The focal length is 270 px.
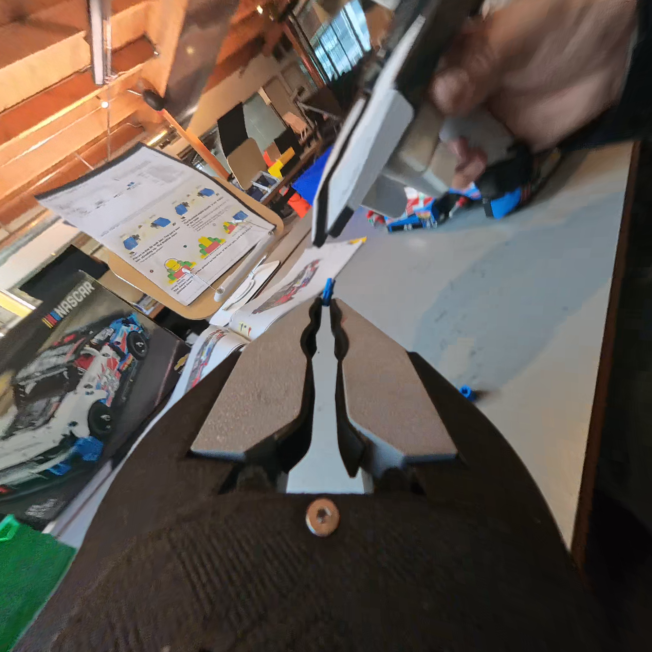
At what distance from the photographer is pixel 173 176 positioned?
2.152 ft

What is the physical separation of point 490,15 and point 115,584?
0.783ft

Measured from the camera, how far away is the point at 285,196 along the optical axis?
7.099 feet

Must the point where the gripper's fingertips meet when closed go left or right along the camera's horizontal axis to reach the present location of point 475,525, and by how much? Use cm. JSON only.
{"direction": "right", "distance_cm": 2.7}

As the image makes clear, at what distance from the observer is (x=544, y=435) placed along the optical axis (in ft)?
0.478

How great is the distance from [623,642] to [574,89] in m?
0.252

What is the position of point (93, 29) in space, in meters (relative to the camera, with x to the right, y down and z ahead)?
(-2.721, -3.472, 3.202)

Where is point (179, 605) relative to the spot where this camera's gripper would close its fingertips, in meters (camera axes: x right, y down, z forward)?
(-0.021, 0.056, -0.112)

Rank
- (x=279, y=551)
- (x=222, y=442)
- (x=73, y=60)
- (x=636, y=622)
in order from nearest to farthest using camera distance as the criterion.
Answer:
(x=279, y=551)
(x=222, y=442)
(x=636, y=622)
(x=73, y=60)

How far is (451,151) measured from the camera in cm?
16.1

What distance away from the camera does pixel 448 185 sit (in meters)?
0.149

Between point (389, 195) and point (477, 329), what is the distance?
12.2cm

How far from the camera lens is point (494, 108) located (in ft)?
0.531

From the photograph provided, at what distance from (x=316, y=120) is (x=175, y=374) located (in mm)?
5371

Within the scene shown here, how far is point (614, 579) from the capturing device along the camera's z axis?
106 mm

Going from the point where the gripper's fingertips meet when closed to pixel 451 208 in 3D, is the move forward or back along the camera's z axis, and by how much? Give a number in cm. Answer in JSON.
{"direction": "forward", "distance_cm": 18.4}

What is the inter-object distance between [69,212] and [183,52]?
6315 millimetres

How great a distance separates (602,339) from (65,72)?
258.72 inches

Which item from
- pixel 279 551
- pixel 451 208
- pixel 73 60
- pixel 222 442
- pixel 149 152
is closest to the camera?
pixel 279 551

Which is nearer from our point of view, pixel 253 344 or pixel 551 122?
pixel 253 344

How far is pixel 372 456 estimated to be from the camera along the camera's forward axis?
6.8 cm

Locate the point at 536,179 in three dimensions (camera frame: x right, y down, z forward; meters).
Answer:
(0.206, -0.144, 0.268)

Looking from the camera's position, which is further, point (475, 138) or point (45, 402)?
point (45, 402)

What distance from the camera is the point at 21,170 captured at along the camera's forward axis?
15.333ft

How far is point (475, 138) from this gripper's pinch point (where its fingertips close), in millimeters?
135

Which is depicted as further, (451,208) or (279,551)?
(451,208)

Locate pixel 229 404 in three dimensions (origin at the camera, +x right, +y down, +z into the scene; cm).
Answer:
(-2.7, 2.2, 7.6)
